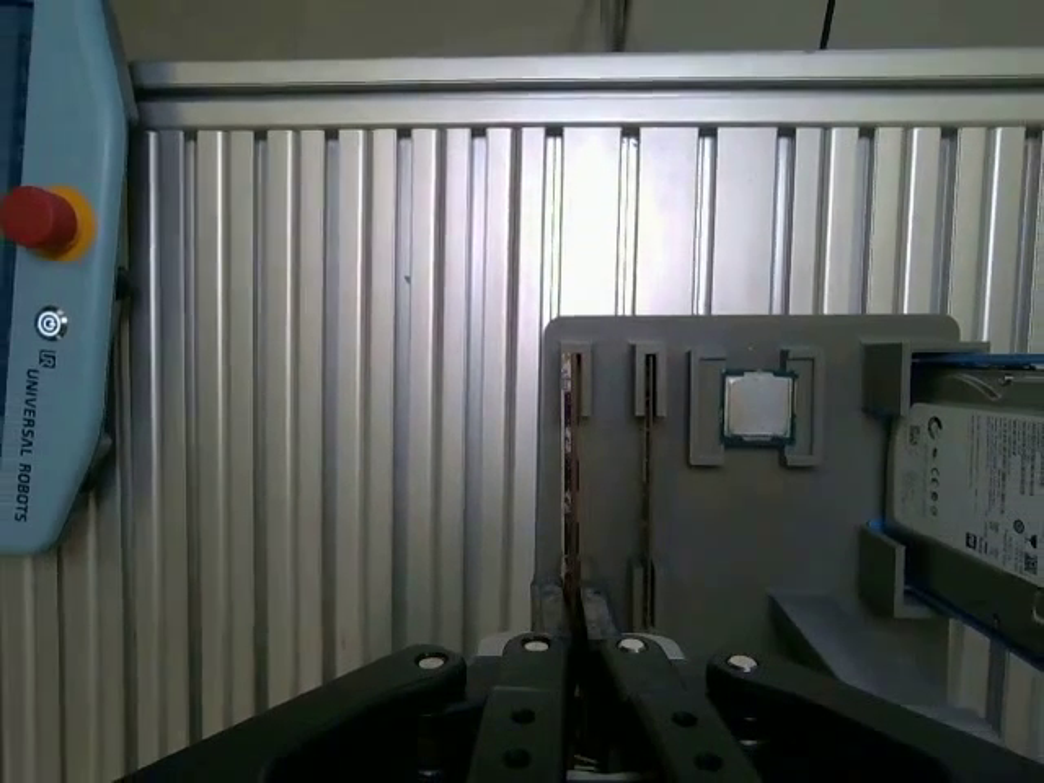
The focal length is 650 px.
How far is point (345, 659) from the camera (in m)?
0.356
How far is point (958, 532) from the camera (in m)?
0.261
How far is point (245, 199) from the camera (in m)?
0.347
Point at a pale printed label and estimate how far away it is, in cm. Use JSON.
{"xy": [989, 465], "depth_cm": 24.3}
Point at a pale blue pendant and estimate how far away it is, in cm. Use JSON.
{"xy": [51, 376], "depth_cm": 32.0}
